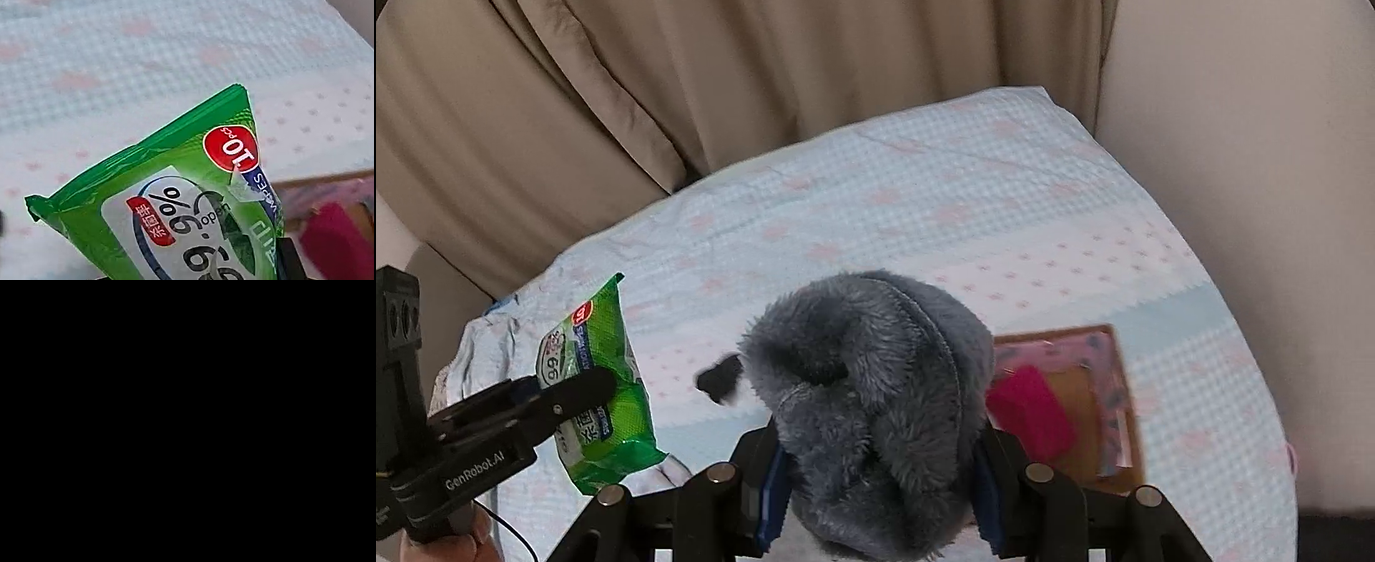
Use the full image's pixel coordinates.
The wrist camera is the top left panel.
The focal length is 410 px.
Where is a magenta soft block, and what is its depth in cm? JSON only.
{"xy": [338, 248], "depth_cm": 44.0}
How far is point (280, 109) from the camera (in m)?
0.611
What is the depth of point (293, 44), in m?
0.705
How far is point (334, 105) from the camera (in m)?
0.645
